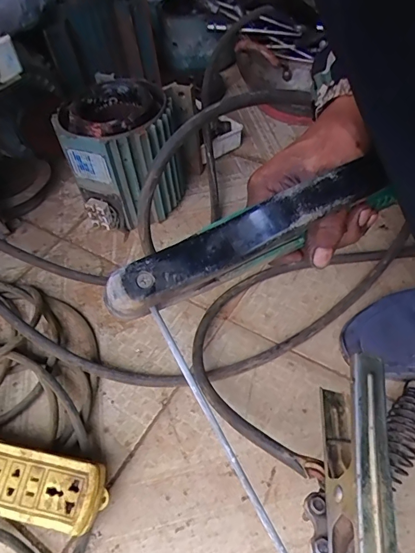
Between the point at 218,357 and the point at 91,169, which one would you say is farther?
the point at 91,169

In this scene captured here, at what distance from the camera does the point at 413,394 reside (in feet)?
1.423

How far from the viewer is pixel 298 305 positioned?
0.548 meters

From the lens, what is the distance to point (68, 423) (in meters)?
0.476

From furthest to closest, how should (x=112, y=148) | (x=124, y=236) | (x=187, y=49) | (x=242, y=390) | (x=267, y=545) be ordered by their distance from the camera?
(x=187, y=49) > (x=124, y=236) > (x=112, y=148) > (x=242, y=390) > (x=267, y=545)

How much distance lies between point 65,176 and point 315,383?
0.620 metres

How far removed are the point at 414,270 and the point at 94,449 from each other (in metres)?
0.459

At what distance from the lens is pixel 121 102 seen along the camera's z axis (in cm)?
68.5

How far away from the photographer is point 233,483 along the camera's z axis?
419mm

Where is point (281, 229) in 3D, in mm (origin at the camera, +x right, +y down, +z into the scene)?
(45, -28, 251)

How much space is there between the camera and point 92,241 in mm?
671

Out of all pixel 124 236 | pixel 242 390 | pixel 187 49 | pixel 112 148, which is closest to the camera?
pixel 242 390

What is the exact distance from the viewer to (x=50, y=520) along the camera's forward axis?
1.247 feet

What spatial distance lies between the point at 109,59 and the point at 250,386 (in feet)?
2.511

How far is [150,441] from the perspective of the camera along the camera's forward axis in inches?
17.81

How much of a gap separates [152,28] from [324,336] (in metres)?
0.739

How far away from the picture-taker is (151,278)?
23.4 centimetres

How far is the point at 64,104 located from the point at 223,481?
582mm

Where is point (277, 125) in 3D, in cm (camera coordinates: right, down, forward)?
(13.8, -29.9, 82.3)

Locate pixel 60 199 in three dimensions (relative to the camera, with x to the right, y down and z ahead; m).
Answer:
(-0.272, -0.142, 0.768)

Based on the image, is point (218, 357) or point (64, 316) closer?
point (218, 357)

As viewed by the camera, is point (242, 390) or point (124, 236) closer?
point (242, 390)

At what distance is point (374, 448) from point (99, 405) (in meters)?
0.319
